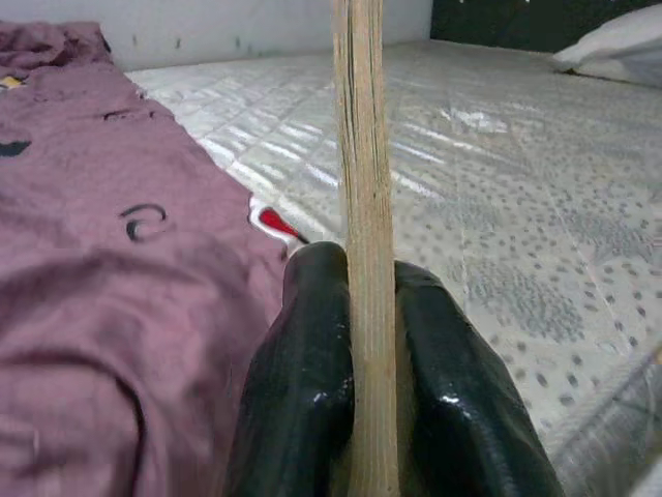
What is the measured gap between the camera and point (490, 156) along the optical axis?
565mm

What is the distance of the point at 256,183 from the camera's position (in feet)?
1.639

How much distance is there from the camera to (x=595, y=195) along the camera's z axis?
456 mm

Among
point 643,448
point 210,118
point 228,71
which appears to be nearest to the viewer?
point 643,448

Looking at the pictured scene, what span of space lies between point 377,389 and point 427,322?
0.013 m

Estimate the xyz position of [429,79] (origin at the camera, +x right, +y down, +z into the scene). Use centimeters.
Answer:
(24.4, -41.9, 104.2)

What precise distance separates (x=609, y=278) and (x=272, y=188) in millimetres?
341

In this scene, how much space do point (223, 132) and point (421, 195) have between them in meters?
0.367

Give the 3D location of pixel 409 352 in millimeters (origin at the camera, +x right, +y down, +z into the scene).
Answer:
(11, 16, 62)

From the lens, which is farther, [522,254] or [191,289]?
[522,254]

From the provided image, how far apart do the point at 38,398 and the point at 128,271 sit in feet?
0.245

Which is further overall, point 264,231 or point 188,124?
point 188,124

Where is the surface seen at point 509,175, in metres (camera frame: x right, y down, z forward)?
(0.216, -0.087, 0.507)

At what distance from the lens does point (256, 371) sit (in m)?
0.064

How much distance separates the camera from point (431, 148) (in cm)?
59.2

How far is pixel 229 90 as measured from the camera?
3.121ft

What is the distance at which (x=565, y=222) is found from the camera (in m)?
0.406

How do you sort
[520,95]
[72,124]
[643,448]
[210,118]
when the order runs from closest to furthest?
[643,448] → [72,124] → [210,118] → [520,95]

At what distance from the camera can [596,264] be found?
343mm

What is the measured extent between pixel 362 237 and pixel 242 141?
598 millimetres

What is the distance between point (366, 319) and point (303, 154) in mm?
532

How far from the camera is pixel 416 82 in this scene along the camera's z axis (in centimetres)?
100.5
